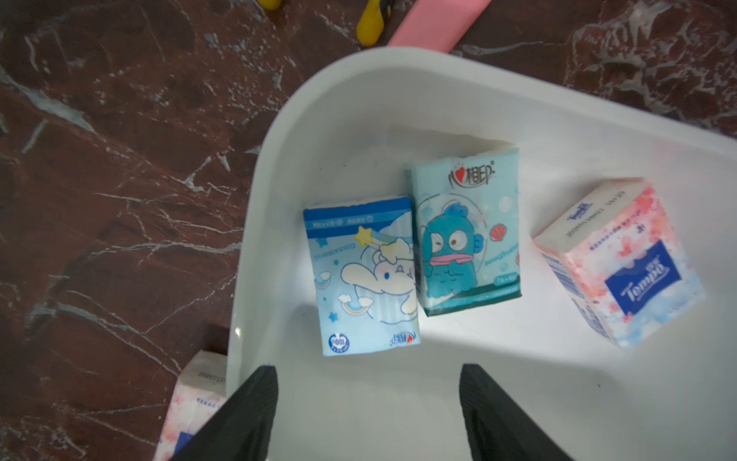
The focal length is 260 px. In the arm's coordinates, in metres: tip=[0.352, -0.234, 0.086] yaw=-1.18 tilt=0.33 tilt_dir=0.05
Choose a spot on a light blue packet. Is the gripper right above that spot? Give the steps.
Light blue packet: pixel (363, 278)
Spot straight below the gripper: (360, 325)
Error right in the picture: about 0.002 m
Error up in the picture: about 0.023 m
Picture right, in the arm's axes = (cos(yaw), sin(yaw)) = (cos(-1.18), sin(-1.18)) = (0.381, -0.925)
Picture up, in the arm's axes = (-sin(yaw), cos(yaw)) = (0.925, 0.381)
Move = error right * picture right + error up * picture up = 0.002 * (0.381, -0.925) + 0.023 * (0.925, 0.381) = (0.022, 0.007) m
Target = tip + move = (0.352, -0.234) + (0.022, 0.007) = (0.374, -0.227) m
Distance to move = sqrt(0.022^2 + 0.007^2) = 0.023 m
Lined up (within 0.02 m)? 0.023 >= 0.02, so no
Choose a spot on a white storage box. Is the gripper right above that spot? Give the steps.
White storage box: pixel (359, 67)
Spot straight below the gripper: (360, 325)
Error right in the picture: about -0.001 m
Error up in the picture: about 0.099 m
Picture right, in the arm's axes = (cos(yaw), sin(yaw)) = (cos(-1.18), sin(-1.18)) = (0.381, -0.925)
Picture up, in the arm's axes = (-sin(yaw), cos(yaw)) = (0.925, 0.381)
Move = error right * picture right + error up * picture up = -0.001 * (0.381, -0.925) + 0.099 * (0.925, 0.381) = (0.091, 0.039) m
Target = tip + move = (0.352, -0.234) + (0.091, 0.039) = (0.443, -0.195) m
Distance to move = sqrt(0.091^2 + 0.039^2) = 0.099 m
Lined up (within 0.02 m)? 0.099 >= 0.02, so no
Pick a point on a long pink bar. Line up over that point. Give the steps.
Long pink bar: pixel (433, 21)
Spot straight below the gripper: (360, 325)
Error right in the picture: about 0.040 m
Error up in the picture: about 0.139 m
Picture right, in the arm's axes = (cos(yaw), sin(yaw)) = (cos(-1.18), sin(-1.18)) = (0.381, -0.925)
Picture up, in the arm's axes = (-sin(yaw), cos(yaw)) = (0.925, 0.381)
Move = error right * picture right + error up * picture up = 0.040 * (0.381, -0.925) + 0.139 * (0.925, 0.381) = (0.144, 0.016) m
Target = tip + move = (0.352, -0.234) + (0.144, 0.016) = (0.496, -0.218) m
Distance to move = sqrt(0.144^2 + 0.016^2) = 0.145 m
Lined up before moving (within 0.02 m)? 0.145 >= 0.02, so no
